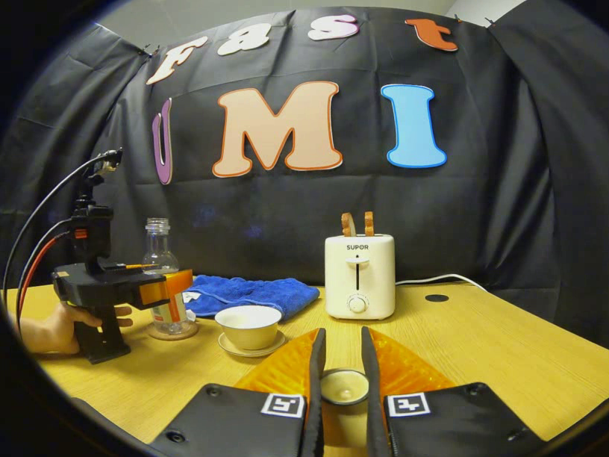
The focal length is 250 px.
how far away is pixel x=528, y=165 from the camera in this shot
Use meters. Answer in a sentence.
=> Pixel x=528, y=165 sits 0.426 meters from the camera.
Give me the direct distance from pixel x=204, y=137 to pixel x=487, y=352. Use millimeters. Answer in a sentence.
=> The direct distance between pixel x=204, y=137 and pixel x=487, y=352 works out to 900 millimeters.
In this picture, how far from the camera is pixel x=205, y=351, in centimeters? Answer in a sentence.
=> Seen from the camera, pixel x=205, y=351 lies at a depth of 28.3 centimeters.
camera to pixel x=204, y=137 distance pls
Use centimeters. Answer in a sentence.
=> The depth of pixel x=204, y=137 is 67.6 centimeters.
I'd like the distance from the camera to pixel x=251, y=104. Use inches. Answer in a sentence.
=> Along the camera's viewing axis, pixel x=251, y=104 is 24.8 inches out.
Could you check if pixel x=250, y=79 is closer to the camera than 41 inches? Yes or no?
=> yes
